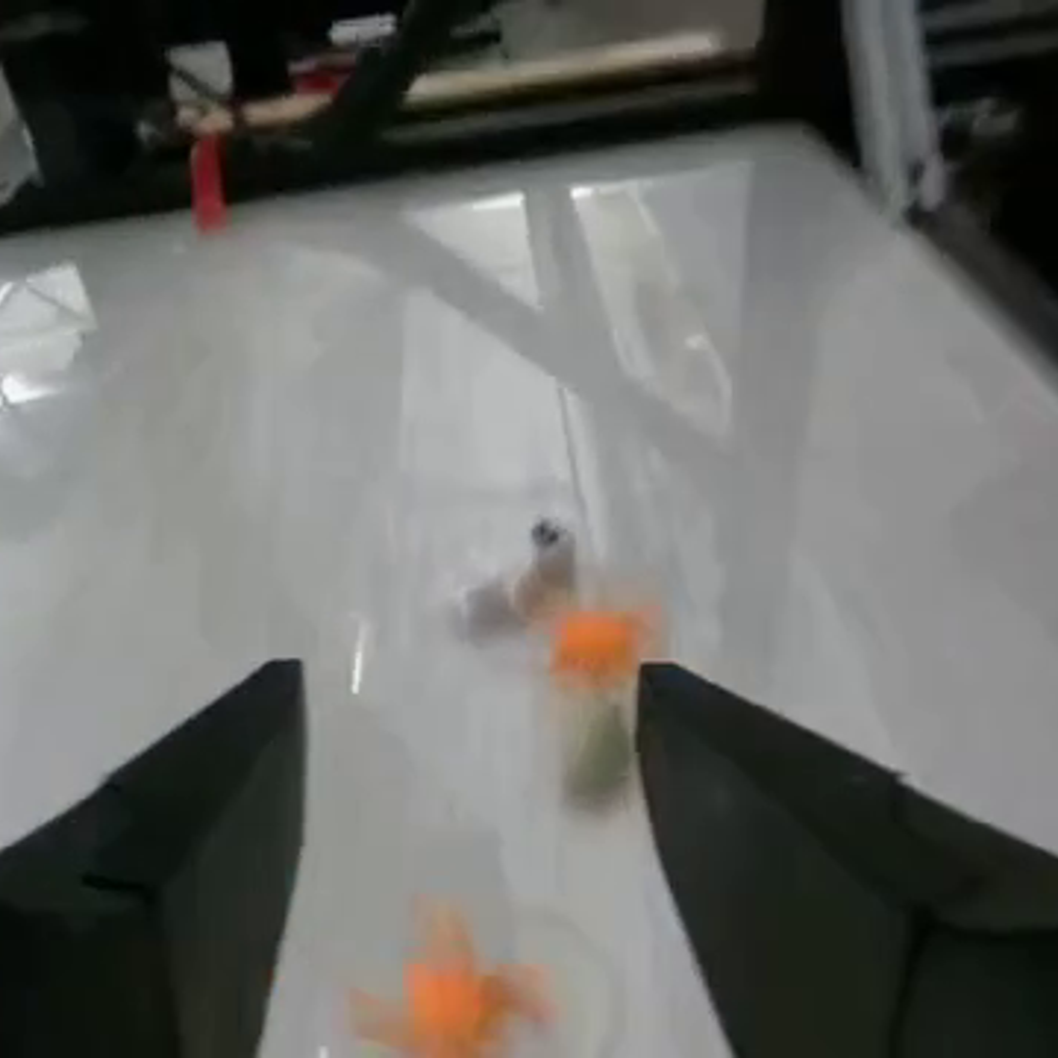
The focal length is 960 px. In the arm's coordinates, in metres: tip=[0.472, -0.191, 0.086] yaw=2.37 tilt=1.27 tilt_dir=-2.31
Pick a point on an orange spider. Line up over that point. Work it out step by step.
Orange spider: pixel (459, 1009)
Going straight down, the gripper lands at: (502, 1039)
Error right in the image ≈ -0.007 m
Error up in the image ≈ 0.006 m
Image right, in the arm's axes = (cos(yaw), sin(yaw)) = (cos(2.37), sin(2.37)) = (-0.717, 0.697)
Image up, in the arm's axes = (-sin(yaw), cos(yaw)) = (-0.697, -0.717)
Move = error right * image right + error up * image up = -0.007 * (-0.717, 0.697) + 0.006 * (-0.697, -0.717) = (0.001, -0.009) m
New position = tip + move = (0.472, -0.191) + (0.001, -0.009) = (0.473, -0.200) m
Length of the move = sqrt(0.001^2 + (-0.009)^2) = 0.009 m
Lined up already (within 0.02 m)? 0.009 < 0.02, so yes
